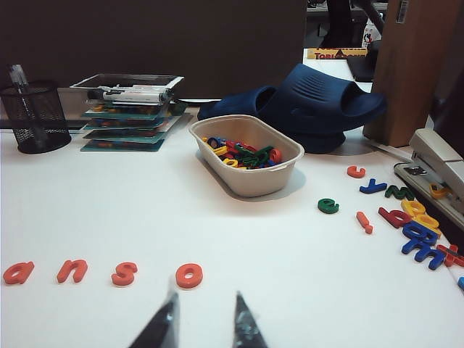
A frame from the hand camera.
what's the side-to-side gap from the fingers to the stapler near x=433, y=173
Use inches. right 9.5
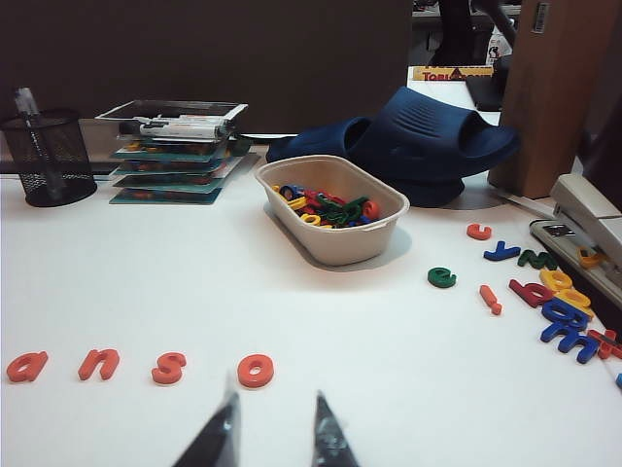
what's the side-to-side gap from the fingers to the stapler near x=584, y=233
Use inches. right 9.6
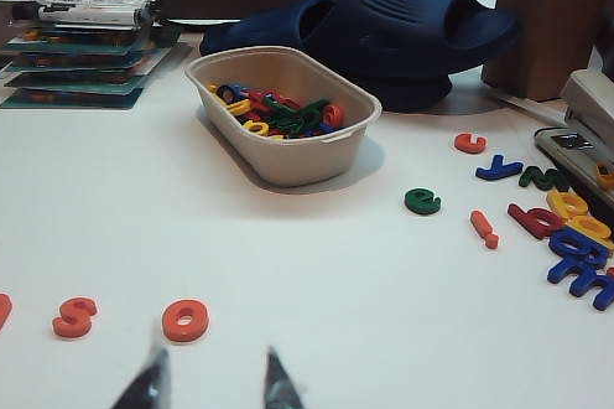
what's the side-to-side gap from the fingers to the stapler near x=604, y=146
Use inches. right 9.5
